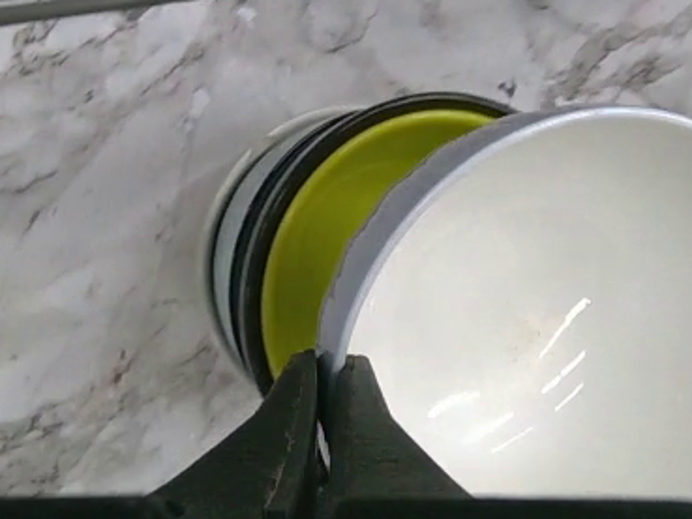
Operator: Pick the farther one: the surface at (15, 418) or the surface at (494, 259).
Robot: The surface at (15, 418)
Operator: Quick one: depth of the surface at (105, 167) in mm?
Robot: Around 289mm
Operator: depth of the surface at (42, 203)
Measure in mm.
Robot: Around 281mm
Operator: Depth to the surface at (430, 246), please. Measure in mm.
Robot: Around 173mm
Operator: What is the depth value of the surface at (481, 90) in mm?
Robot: Around 354mm
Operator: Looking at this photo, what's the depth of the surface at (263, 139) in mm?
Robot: Around 313mm
